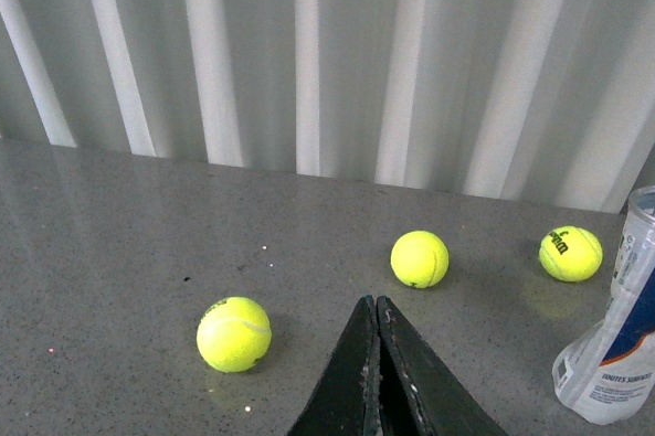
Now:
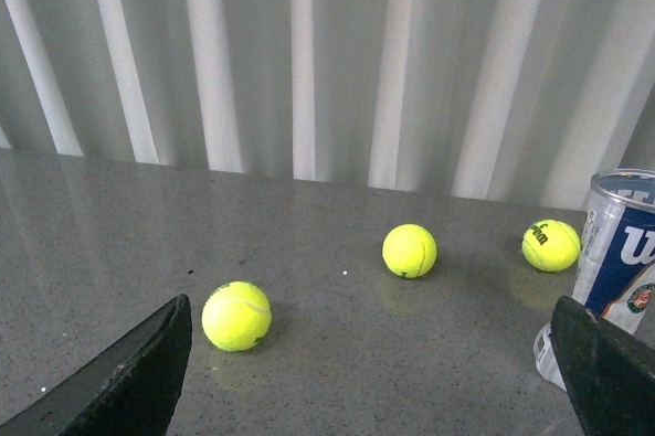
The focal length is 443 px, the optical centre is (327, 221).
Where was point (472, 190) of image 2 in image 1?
[485, 187]
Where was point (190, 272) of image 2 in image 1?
[186, 279]
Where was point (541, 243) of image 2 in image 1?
[561, 252]
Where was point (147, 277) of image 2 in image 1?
[140, 285]
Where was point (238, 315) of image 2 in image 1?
[235, 335]
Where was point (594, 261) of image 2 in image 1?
[630, 291]
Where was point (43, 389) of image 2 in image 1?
[26, 413]
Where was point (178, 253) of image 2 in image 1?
[174, 257]
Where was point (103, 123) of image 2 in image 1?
[97, 112]
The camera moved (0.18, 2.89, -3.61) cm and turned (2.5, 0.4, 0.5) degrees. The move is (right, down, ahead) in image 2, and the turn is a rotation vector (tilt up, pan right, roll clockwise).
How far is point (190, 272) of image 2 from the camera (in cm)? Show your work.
Match in image 1: (186, 279)
Lens distortion: small
Corrected for the turn = (186, 279) rotated by (-2.5, -0.4, -0.5) degrees = (182, 300)
Disparity in y = 300 - 272 = 28 px
Pixels from centre = 300 - 221 = 79 px
Depth = (focal length * move down - pixels from centre * move ahead) / disparity = (443 * 2.89 - 79 * (-3.61)) / 28 = (1280.27 - (-285.19)) / 28 = 1565.46 / 28 = 55.9 cm
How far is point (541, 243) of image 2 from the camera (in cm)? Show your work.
Match in image 1: (561, 252)
Lens distortion: small
Corrected for the turn = (561, 252) rotated by (-2.5, -0.4, -0.5) degrees = (558, 269)
Disparity in y = 269 - 243 = 26 px
Pixels from centre = 269 - 221 = 48 px
Depth = (focal length * move down - pixels from centre * move ahead) / disparity = (443 * 2.89 - 48 * (-3.61)) / 26 = (1280.27 - (-173.28)) / 26 = 1453.55 / 26 = 55.9 cm
